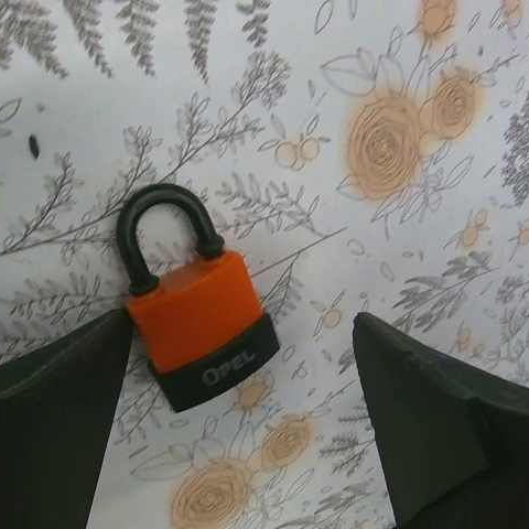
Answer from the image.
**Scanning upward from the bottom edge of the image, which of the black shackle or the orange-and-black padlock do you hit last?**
the black shackle

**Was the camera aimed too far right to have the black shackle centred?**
yes

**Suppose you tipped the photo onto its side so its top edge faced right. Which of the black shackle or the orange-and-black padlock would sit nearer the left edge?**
the orange-and-black padlock

